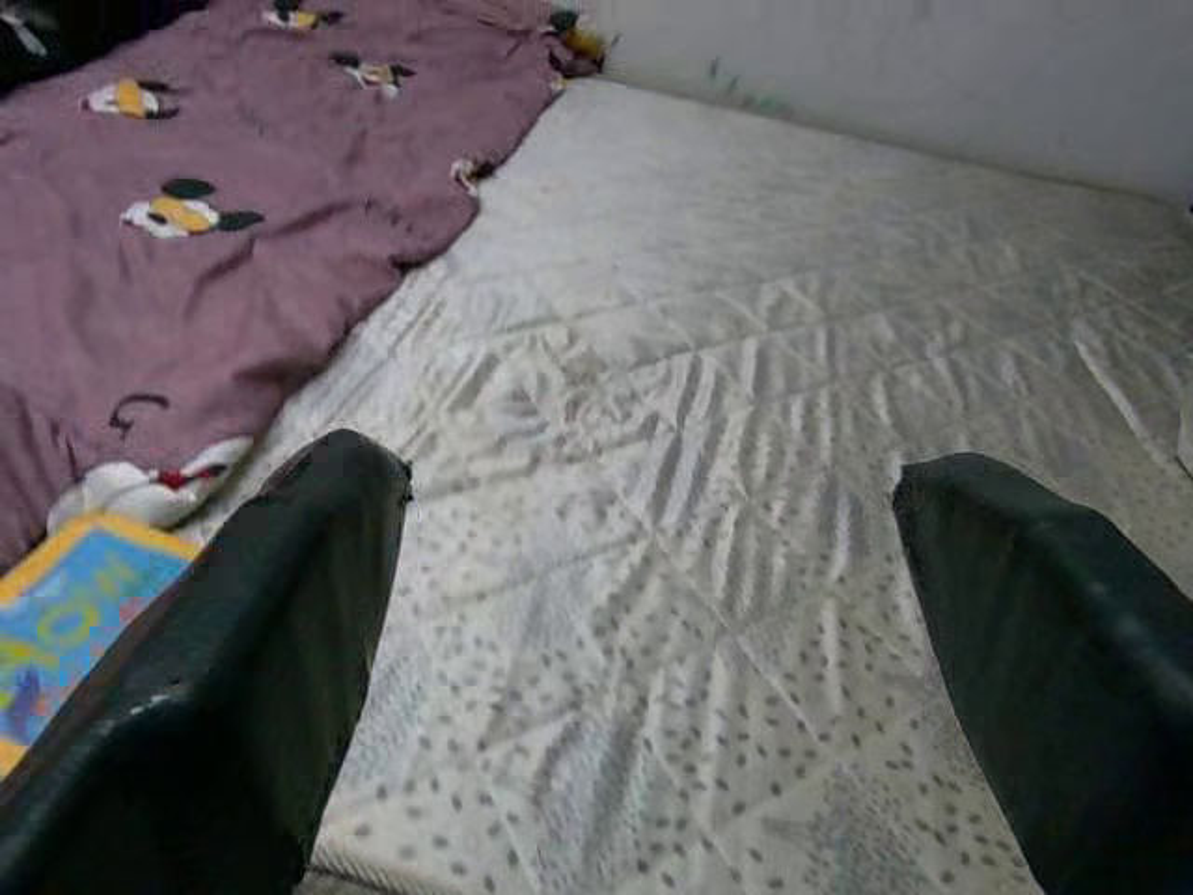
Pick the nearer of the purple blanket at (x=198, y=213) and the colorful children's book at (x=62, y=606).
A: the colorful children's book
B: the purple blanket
A
